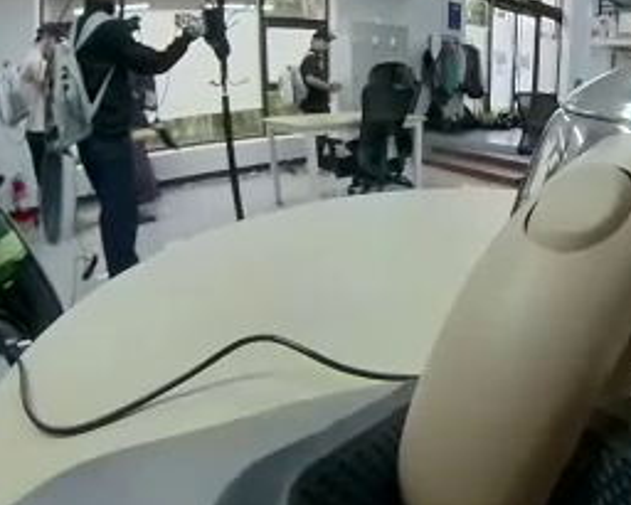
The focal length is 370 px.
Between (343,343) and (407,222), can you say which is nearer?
(343,343)

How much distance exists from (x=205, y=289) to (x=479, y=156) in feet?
14.100

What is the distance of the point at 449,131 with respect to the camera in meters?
5.507

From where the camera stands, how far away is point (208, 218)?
3.517 meters

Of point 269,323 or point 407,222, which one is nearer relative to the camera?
point 269,323

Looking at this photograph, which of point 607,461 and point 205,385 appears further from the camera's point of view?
point 205,385

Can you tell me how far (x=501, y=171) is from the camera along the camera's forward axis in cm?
362.3

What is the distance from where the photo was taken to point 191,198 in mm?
4150

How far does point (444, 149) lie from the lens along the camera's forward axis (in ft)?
15.346

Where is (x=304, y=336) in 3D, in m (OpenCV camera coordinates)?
(-0.013, 0.084, 0.393)

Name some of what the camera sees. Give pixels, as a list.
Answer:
- handle [555,333]

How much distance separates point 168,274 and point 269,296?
183 millimetres

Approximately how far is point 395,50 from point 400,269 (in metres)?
5.237

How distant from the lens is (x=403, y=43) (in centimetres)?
478.1

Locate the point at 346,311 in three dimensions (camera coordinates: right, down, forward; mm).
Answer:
(32, 66, 424)

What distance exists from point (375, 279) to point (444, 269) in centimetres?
9.3

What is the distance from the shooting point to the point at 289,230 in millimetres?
685

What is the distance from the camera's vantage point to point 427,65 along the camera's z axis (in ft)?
17.374
